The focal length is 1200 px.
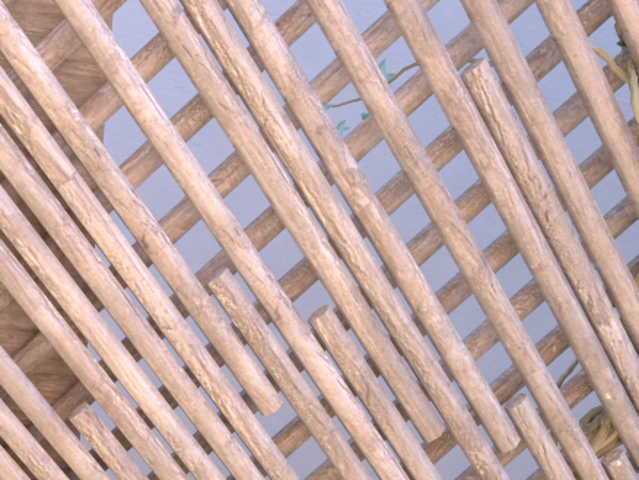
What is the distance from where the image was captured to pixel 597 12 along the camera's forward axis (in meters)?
1.81

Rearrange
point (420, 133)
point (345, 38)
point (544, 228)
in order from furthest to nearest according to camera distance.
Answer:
1. point (420, 133)
2. point (544, 228)
3. point (345, 38)

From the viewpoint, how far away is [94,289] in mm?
1537

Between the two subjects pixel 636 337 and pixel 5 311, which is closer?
pixel 5 311

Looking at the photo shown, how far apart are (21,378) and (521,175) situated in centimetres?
69

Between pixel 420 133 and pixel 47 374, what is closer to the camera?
pixel 47 374

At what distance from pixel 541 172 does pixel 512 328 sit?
19 centimetres

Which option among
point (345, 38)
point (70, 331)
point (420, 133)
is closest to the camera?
point (70, 331)

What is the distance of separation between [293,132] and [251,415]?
13.0 inches

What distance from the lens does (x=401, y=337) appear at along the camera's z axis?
1.68 m

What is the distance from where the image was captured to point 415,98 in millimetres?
1731

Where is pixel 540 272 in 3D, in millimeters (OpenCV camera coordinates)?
(290, 47, 1752)

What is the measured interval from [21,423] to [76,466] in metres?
0.09

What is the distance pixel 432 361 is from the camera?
67.0 inches

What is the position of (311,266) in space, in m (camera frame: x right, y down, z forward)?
(-0.01, 0.03, 1.65)

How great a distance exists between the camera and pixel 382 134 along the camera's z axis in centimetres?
168

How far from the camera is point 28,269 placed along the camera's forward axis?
1560 mm

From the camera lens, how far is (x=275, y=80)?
162cm

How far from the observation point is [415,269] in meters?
1.68

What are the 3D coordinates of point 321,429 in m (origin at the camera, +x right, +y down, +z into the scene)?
(0.01, 0.23, 1.65)

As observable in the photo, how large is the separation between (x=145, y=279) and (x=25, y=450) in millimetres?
250

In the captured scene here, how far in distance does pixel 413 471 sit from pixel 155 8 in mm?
648

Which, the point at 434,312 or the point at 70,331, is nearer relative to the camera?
the point at 70,331
